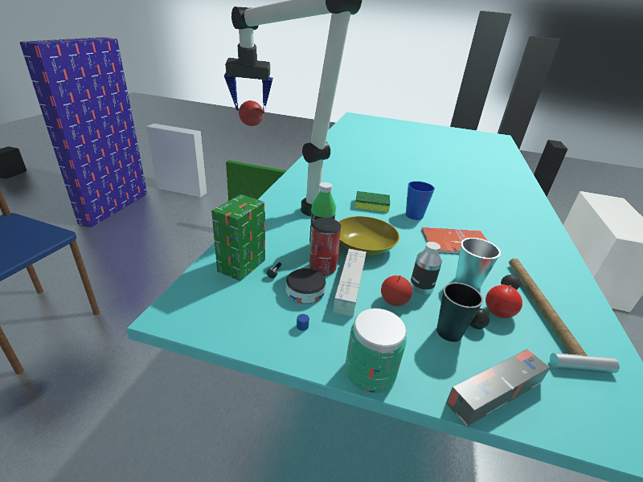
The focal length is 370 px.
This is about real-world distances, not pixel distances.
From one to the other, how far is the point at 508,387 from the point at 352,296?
1.006ft

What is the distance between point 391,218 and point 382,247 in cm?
18.8

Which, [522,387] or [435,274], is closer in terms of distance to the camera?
[522,387]

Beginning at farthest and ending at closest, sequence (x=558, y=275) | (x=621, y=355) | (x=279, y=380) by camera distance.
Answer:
(x=558, y=275), (x=621, y=355), (x=279, y=380)

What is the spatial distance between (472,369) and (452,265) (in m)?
0.327

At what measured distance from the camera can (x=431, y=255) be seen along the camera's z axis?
786mm

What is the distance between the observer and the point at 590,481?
1.329 metres

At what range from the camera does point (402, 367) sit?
65.3cm

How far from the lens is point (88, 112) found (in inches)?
89.75

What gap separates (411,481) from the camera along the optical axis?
1284 mm

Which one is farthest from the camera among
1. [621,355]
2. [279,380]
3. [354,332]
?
[621,355]

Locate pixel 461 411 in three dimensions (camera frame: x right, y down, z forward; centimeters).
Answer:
(21.6, 26.3, 56.8)

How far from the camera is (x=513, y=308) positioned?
2.441 ft

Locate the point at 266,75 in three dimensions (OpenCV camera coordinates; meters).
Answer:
(-0.167, -0.501, 1.119)

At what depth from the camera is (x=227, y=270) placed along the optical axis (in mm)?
821

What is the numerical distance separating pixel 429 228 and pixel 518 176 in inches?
27.95

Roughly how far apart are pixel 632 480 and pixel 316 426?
1079 millimetres

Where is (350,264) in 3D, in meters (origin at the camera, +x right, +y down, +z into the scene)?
(0.067, 0.054, 0.836)

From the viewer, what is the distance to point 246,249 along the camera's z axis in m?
0.800

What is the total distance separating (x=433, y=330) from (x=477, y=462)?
0.956m

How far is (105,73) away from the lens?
2.339 metres
